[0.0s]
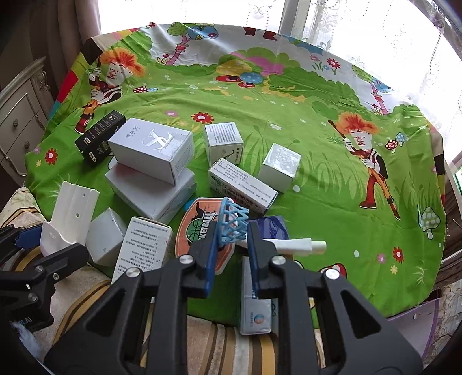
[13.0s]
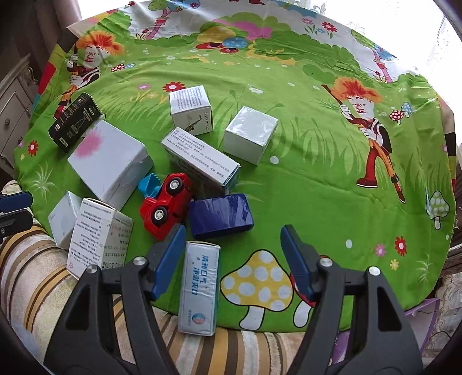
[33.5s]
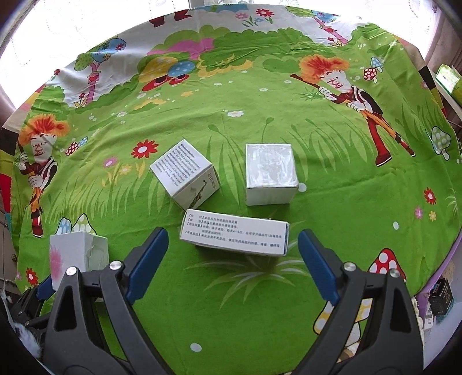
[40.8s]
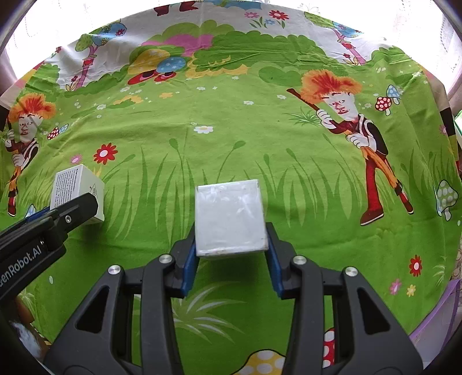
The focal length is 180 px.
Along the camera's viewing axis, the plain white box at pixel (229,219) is 97mm out.
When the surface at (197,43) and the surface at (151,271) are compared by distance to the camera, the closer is the surface at (151,271).
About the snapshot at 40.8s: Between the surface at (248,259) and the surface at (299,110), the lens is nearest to the surface at (248,259).
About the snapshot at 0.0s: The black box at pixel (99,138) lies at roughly 188mm from the camera.
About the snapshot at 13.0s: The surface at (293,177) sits 180mm from the camera.
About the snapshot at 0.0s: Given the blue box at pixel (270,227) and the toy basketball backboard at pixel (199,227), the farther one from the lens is the blue box.
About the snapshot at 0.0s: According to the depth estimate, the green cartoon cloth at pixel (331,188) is 231mm from the camera.
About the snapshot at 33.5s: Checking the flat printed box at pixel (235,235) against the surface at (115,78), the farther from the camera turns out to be the surface at (115,78).
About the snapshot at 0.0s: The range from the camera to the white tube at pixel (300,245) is 131mm.
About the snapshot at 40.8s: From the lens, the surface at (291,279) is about 69mm away.
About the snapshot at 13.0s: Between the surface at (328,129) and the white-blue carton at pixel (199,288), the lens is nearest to the white-blue carton at pixel (199,288).
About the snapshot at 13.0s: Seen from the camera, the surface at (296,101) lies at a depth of 240mm.
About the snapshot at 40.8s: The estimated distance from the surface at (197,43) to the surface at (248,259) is 361mm.
